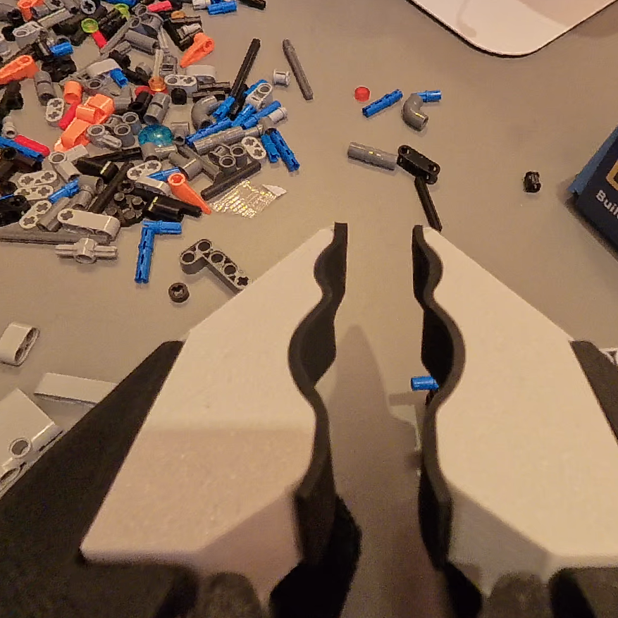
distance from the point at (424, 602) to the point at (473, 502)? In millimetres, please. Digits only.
138
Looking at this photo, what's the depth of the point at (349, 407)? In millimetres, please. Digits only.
215
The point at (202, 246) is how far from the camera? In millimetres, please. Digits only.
245
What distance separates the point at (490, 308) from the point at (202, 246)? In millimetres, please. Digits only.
167
